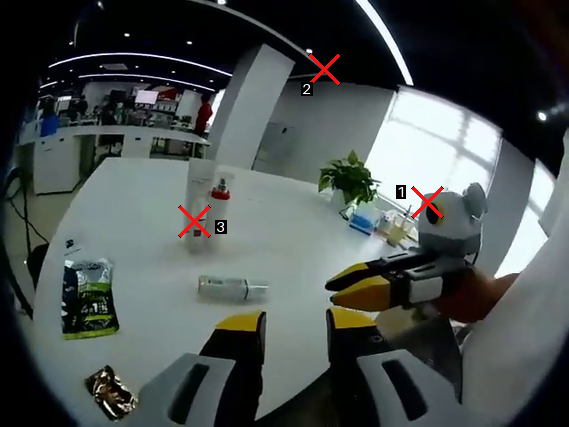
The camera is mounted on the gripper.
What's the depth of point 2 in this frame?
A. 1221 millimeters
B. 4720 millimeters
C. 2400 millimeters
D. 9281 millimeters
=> C.
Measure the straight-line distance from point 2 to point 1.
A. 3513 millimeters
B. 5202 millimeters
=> A.
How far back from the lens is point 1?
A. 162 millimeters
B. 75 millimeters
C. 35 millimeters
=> A.
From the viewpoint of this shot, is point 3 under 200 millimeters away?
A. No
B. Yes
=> A.
